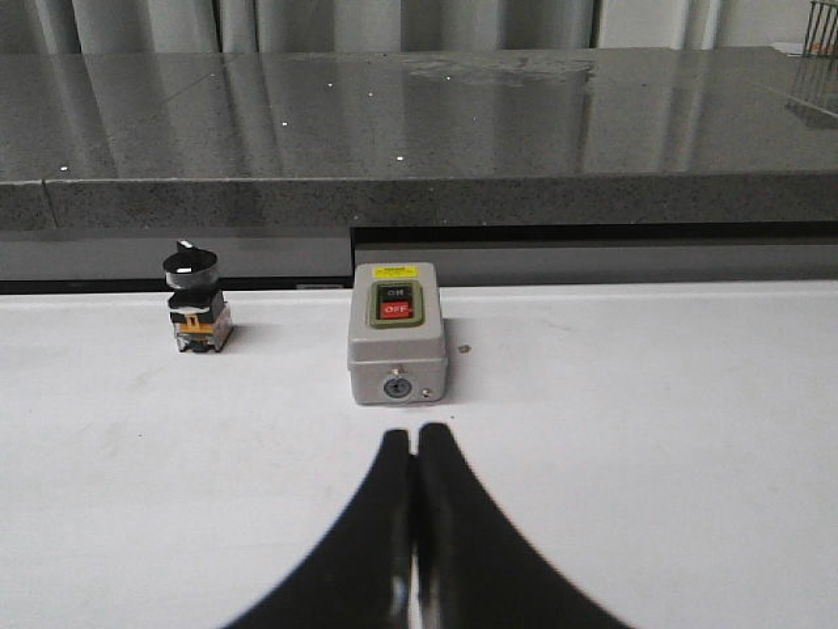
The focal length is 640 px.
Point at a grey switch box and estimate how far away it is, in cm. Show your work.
Position in the image: (397, 361)
Edges: (349, 334), (443, 331)
Span in pixels = sqrt((443 - 349)**2 + (334 - 331)**2) = 94 px
Actual span ~ 5.5 cm
Distance from the camera = focal length * actual span / span in pixels = 640 * 5.5 / 94 = 37.4 cm
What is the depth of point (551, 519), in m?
0.317
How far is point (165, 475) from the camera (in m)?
0.347
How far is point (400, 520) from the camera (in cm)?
8.1
